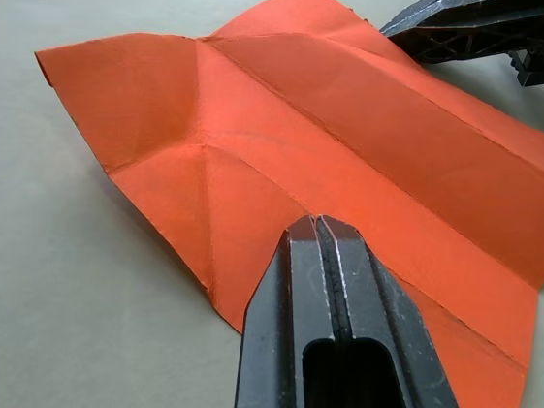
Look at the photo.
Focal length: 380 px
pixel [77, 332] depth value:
0.085 meters
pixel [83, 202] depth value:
0.101 meters
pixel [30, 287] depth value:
0.088 meters
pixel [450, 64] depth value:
0.182 meters
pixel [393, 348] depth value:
0.057 meters
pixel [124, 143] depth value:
0.101 meters
